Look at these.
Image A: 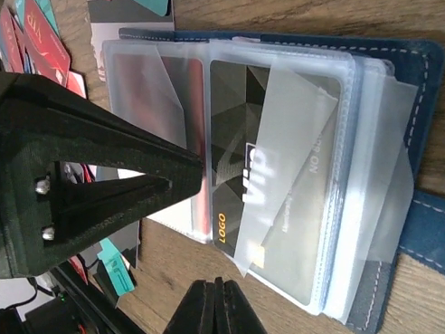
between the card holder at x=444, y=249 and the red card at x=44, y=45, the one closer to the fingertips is the card holder.
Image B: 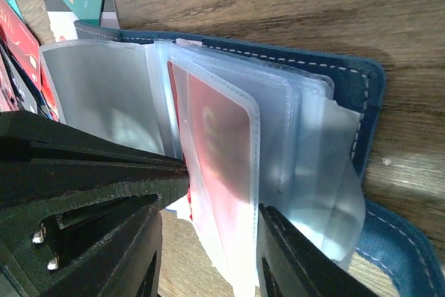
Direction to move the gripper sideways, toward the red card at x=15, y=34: left.
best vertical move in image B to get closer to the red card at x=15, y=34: up
